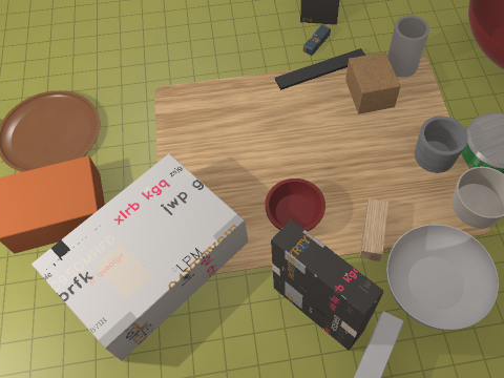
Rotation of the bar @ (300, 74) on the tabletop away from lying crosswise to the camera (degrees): 22
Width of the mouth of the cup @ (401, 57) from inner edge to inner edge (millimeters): 38
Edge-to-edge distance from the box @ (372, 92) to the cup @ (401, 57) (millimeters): 13
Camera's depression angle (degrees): 61
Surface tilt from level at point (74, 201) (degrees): 0
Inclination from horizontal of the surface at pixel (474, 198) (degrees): 0
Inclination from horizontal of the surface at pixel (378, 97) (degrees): 90
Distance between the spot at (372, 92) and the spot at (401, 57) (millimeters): 80
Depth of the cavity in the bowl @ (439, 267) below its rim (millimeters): 28
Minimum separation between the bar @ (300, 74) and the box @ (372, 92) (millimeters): 21
